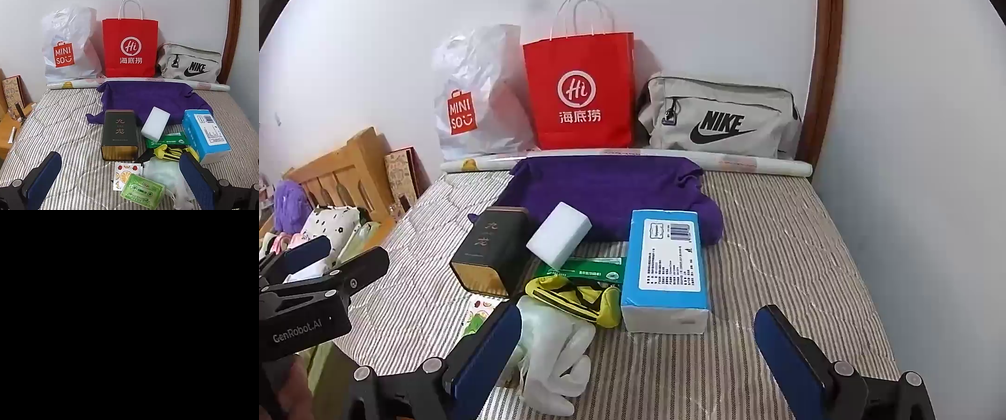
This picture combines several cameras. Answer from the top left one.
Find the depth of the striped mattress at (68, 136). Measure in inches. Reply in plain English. Looks like 14.4 inches.
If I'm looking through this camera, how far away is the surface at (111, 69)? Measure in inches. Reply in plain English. Estimated at 24.3 inches.
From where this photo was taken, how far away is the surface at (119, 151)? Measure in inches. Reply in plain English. Roughly 11.4 inches from the viewpoint.
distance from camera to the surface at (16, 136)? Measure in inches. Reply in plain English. I'd estimate 21.0 inches.
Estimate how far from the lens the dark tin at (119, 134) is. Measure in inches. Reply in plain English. I'd say 11.9 inches.
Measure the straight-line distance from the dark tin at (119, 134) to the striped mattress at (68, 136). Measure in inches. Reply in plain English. About 6.5 inches.
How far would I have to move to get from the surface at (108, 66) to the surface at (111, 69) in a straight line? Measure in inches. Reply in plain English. roughly 0.7 inches
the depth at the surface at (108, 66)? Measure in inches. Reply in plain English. Its depth is about 24.0 inches.
